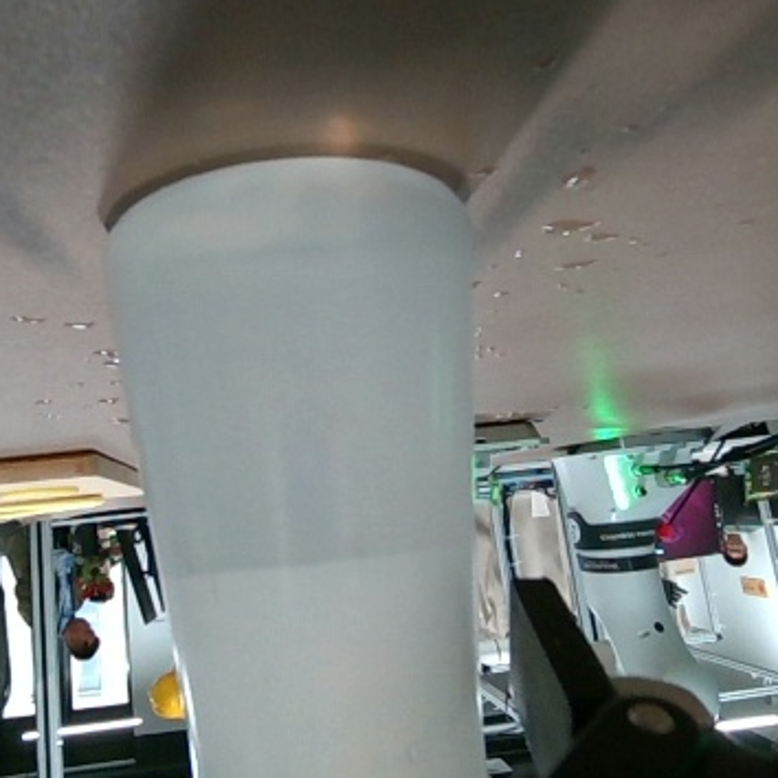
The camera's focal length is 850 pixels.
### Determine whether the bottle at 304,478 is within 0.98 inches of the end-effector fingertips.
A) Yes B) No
B)

